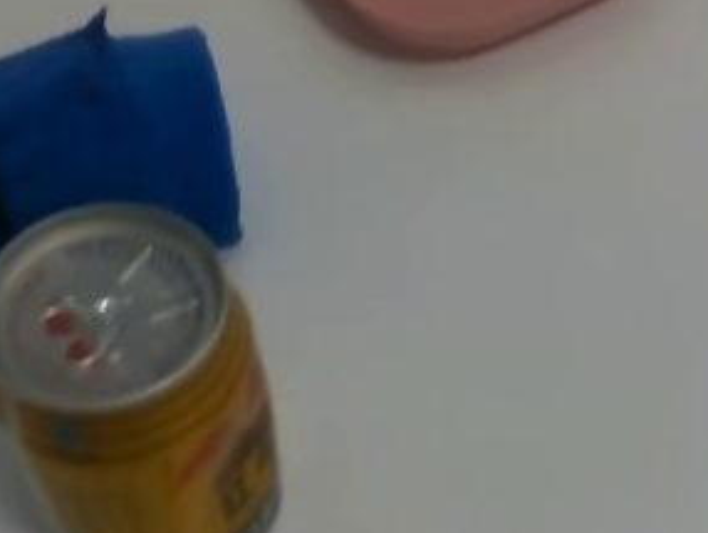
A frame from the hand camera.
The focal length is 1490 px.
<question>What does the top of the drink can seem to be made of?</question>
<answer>It seems to be made of metal.</answer>
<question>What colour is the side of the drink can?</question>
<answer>It is mostly golden yellow.</answer>
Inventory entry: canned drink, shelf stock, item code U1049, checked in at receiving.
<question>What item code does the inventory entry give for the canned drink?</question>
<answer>Item code U1049</answer>
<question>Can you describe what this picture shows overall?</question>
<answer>A drink can stands at the lower left of a plain, pale surface, with a blue item just behind it. Part of a smooth pink object with a rounded corner shows at the top edge. The picture is somewhat blurry, and most of the right side is empty.</answer>
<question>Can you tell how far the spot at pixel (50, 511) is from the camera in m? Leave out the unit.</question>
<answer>0.384</answer>
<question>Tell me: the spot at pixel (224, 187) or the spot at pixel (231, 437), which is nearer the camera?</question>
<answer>spot at pixel (231, 437)</answer>
